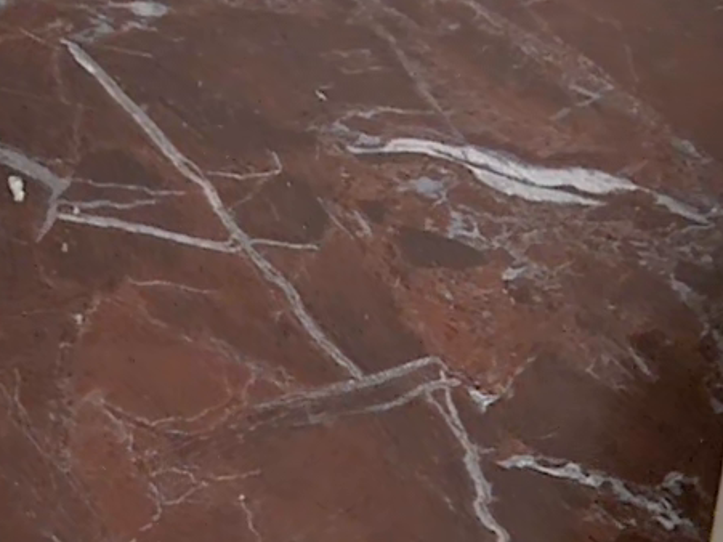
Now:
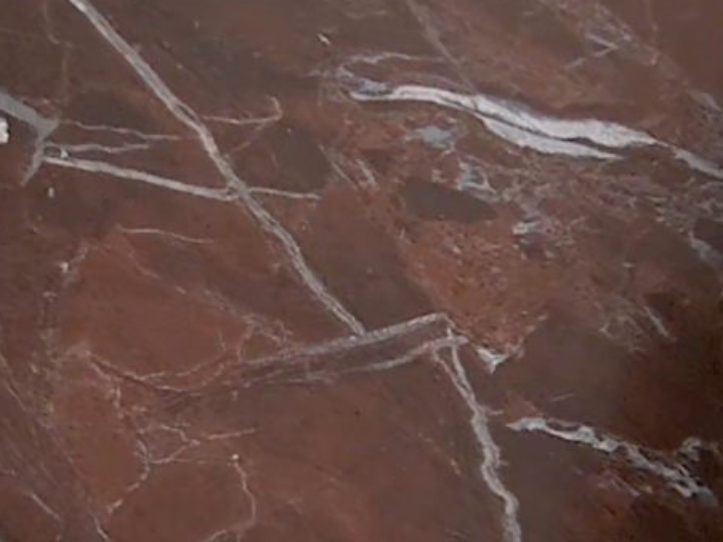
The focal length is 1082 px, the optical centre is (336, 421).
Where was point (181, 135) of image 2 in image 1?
[187, 190]
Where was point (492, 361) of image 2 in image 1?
[483, 402]
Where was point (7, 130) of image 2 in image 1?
[22, 189]
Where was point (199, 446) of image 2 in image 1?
[208, 487]
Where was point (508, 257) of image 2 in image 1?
[498, 301]
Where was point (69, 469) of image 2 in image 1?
[86, 511]
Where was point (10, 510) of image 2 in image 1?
out of view
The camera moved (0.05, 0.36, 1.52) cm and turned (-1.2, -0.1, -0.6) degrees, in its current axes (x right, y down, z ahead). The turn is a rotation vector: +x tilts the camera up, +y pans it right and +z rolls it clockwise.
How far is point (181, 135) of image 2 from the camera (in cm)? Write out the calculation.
Match in image 1: (187, 190)
Lens distortion: small, but non-square pixels can throw off triangulation
Depth by eye ≈ 29.5 cm
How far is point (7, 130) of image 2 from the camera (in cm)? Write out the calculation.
Match in image 1: (22, 189)
Lens distortion: small, but non-square pixels can throw off triangulation
Depth by eye ≈ 28.1 cm
